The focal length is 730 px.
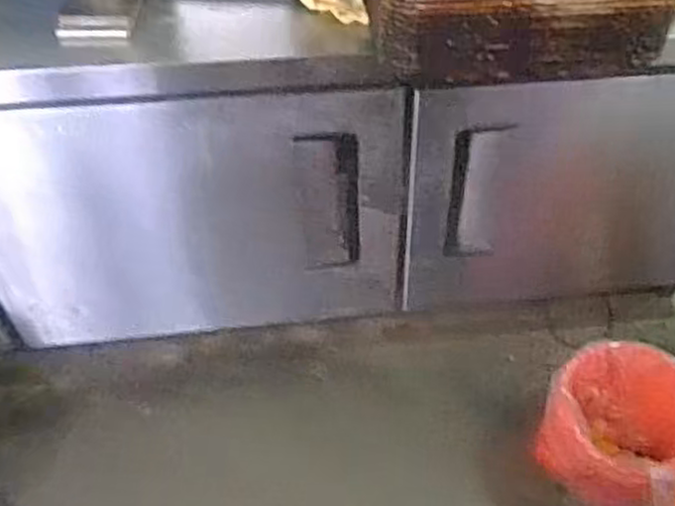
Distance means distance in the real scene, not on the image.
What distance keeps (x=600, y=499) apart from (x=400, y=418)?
41.7cm

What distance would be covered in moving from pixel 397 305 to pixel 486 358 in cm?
27.8

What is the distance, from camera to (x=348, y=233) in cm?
132.9

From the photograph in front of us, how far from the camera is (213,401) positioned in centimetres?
158.6

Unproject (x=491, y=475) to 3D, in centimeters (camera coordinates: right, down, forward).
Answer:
(30.1, 43.2, 138.0)

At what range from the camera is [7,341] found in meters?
1.559

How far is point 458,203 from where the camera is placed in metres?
1.340

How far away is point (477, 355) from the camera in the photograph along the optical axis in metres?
1.642

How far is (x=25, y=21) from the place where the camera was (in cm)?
132.5

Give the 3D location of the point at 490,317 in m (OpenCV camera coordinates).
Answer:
(0.378, 0.161, 1.752)

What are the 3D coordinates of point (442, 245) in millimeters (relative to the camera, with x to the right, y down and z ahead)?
(210, -13, 1414)

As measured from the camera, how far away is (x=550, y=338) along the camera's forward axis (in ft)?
5.492

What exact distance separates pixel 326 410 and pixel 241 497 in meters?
0.246

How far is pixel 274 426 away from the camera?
4.986ft

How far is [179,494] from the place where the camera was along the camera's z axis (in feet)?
4.709
